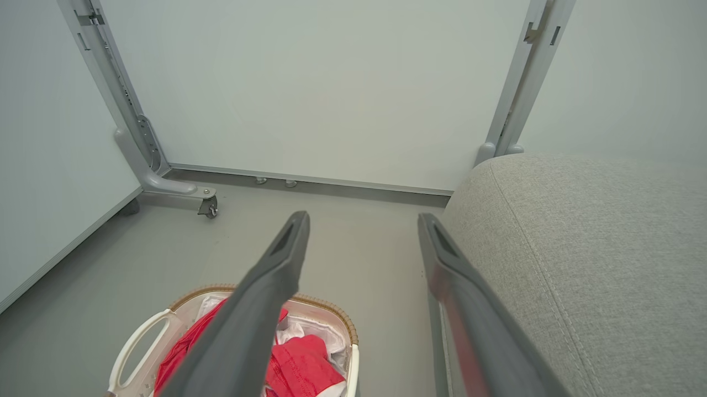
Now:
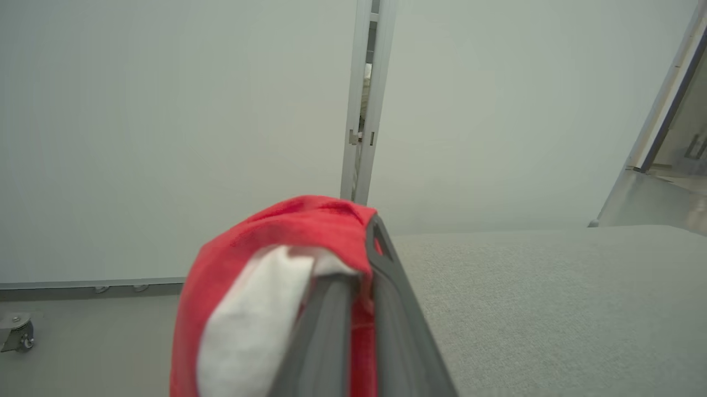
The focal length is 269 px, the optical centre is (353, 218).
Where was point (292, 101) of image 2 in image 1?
out of view
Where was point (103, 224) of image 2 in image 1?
[268, 121]
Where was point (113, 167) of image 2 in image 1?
[280, 64]
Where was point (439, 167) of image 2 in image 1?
[638, 78]
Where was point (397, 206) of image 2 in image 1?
[565, 126]
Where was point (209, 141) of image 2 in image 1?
[369, 35]
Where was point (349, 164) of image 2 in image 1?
[519, 67]
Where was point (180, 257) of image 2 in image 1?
[325, 159]
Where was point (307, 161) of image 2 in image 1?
[468, 61]
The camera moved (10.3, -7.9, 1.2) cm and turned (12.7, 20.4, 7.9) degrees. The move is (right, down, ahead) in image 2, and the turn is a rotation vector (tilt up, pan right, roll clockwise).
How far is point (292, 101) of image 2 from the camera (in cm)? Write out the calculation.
Match in image 1: out of view, so can't triangulate
Depth ≈ 62.7 cm
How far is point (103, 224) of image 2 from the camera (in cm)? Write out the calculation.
Match in image 1: (268, 121)
Lens distortion: too large to triangulate
Depth ≈ 65.3 cm
